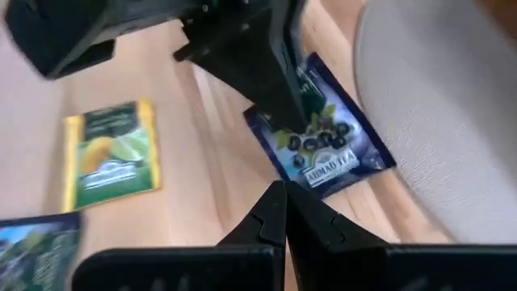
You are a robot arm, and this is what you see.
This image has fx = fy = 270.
I'm wondering whether the yellow-green tea sachet is less wide than 0.03 m. Answer: No.
